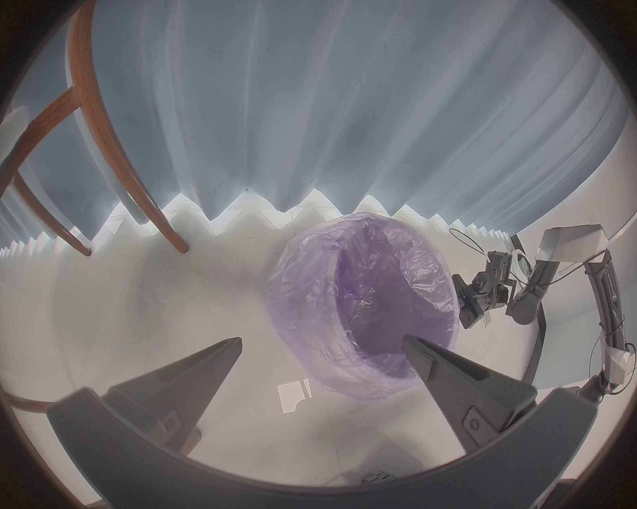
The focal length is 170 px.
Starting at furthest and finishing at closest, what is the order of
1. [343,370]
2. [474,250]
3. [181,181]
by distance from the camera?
1. [474,250]
2. [181,181]
3. [343,370]

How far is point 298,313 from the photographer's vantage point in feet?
0.66

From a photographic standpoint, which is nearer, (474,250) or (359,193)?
(359,193)

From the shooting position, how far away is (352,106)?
0.934 ft

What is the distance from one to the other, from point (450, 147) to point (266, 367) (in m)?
0.69

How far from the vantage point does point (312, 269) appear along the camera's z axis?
0.635 ft

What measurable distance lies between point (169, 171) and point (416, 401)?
883mm

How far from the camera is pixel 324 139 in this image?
31.8cm

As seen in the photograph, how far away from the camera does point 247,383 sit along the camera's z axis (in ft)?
0.94

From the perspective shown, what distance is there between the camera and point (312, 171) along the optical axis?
1.284 ft

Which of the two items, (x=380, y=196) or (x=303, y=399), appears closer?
(x=303, y=399)

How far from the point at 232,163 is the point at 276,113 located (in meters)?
0.15

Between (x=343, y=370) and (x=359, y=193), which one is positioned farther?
(x=359, y=193)

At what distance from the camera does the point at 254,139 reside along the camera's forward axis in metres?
0.31

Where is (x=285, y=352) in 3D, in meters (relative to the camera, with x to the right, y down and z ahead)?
(-0.069, 0.212, 0.339)

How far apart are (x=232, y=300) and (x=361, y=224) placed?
315 millimetres

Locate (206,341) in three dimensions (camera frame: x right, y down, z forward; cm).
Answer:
(-23.3, 18.2, 29.9)

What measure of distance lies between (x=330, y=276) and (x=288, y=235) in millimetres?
311

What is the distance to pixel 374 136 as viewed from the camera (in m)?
0.32

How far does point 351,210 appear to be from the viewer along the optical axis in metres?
0.49

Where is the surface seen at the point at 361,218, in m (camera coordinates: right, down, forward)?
(0.059, -0.049, 0.227)

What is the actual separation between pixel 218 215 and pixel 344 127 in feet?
1.22

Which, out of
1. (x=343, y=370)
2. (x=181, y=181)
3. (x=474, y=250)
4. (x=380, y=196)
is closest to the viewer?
(x=343, y=370)
